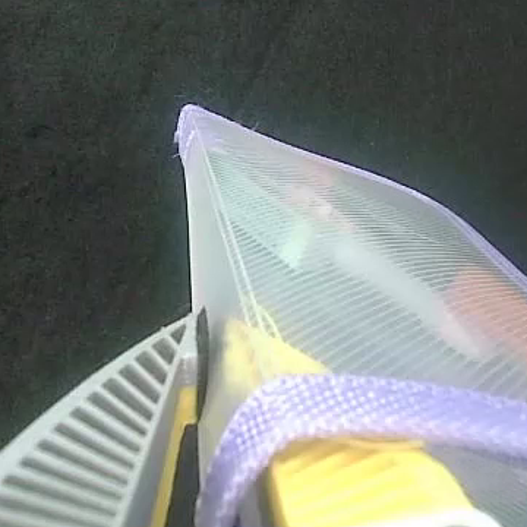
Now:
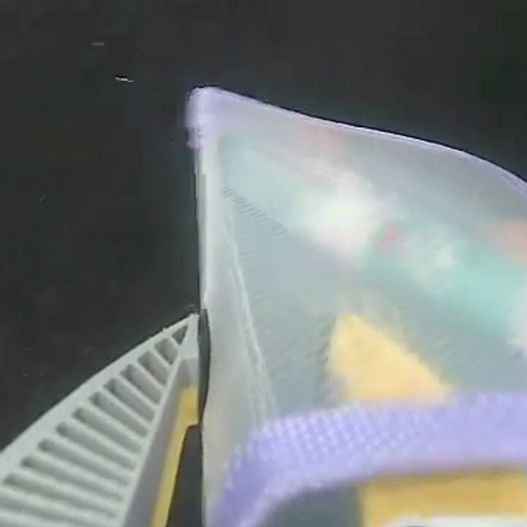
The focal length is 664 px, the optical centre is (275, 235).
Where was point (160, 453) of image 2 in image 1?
on the gripper
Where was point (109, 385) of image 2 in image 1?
on the gripper
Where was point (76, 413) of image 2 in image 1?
on the gripper
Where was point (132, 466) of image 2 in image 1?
on the gripper
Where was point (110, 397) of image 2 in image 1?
on the gripper
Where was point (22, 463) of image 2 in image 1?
on the gripper
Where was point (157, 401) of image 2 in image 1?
on the gripper
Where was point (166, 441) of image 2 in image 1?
on the gripper
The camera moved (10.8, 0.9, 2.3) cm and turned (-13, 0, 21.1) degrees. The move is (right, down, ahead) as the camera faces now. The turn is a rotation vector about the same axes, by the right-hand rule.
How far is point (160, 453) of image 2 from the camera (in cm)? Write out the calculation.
In image 1: it moves with the camera, so can't triangulate
Estimated depth ≈ 9.9 cm
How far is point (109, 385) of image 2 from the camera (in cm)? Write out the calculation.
In image 1: it moves with the camera, so can't triangulate
Estimated depth ≈ 10.8 cm
